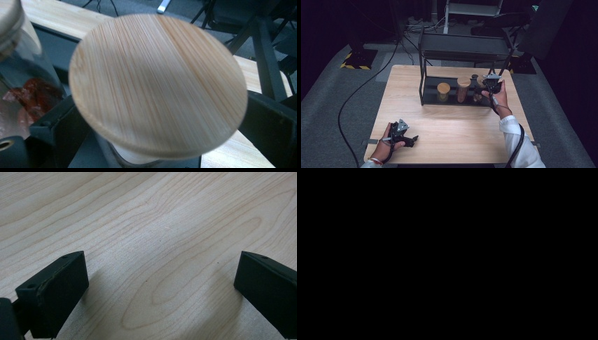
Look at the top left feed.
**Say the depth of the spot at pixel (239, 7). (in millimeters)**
Roughly 988 mm from the viewpoint.

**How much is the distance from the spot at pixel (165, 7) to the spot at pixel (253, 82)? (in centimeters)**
approx 170.4 cm

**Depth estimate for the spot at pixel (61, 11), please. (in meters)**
It's roughly 0.405 m from the lens.

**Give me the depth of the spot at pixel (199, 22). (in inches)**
Somewhere near 61.6 in.

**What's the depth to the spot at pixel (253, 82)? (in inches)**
About 13.9 in from the camera.

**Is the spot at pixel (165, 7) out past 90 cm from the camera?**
Yes

